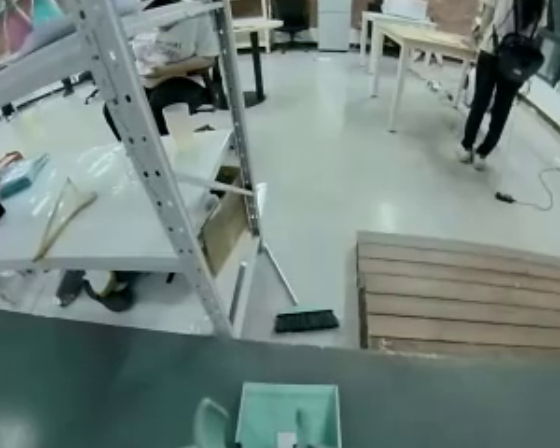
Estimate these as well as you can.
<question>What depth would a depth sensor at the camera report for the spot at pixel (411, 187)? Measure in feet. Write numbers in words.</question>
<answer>Six feet.</answer>
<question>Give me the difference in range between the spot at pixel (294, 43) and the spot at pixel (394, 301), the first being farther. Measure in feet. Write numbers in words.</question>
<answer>Thirteen feet.</answer>
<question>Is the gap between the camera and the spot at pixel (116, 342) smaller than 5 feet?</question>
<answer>Yep.</answer>
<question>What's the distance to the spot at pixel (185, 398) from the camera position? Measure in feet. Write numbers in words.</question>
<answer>Two feet.</answer>
